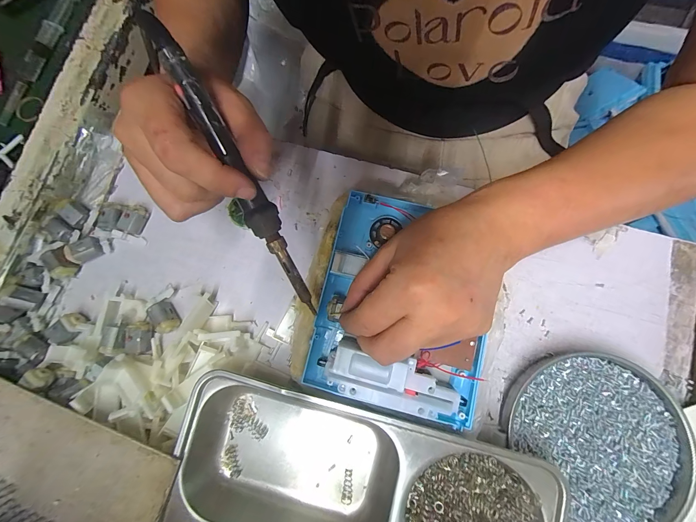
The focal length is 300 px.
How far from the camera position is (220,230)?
0.981 feet

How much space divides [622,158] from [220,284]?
0.329 meters

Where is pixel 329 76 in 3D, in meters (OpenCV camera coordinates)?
(-0.022, -0.225, 0.361)

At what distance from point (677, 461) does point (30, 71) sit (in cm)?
71.9

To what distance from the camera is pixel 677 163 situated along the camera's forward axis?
188mm

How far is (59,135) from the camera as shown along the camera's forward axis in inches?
12.11

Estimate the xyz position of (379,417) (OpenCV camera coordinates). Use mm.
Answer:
(25, 122, 230)

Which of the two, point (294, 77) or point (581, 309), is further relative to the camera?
point (294, 77)

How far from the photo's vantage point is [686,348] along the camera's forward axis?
0.859ft

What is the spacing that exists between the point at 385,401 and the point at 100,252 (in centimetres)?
30.4

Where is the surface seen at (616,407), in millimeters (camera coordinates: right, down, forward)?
(222, 121, 246)

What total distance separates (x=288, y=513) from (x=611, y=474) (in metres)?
0.263

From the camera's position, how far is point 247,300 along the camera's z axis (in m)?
0.285

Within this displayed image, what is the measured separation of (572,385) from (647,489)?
8.8 cm

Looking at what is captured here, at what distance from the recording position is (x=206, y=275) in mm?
291

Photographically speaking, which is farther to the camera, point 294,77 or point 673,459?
point 294,77

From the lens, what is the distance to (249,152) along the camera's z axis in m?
0.178

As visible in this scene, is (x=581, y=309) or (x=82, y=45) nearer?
(x=581, y=309)

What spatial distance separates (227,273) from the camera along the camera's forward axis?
0.956 feet

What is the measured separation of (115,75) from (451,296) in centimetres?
42.9

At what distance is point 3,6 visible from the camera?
13.76 inches

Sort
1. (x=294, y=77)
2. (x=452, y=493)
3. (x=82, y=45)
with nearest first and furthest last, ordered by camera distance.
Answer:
(x=452, y=493), (x=82, y=45), (x=294, y=77)

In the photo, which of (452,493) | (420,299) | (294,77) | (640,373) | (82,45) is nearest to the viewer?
(420,299)
